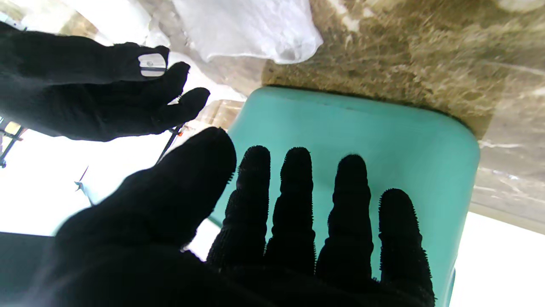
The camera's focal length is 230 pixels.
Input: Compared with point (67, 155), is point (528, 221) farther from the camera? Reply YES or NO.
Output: NO
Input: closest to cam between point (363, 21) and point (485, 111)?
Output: point (363, 21)
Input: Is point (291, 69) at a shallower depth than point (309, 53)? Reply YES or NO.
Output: NO
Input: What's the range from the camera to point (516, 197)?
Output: 10.0 inches
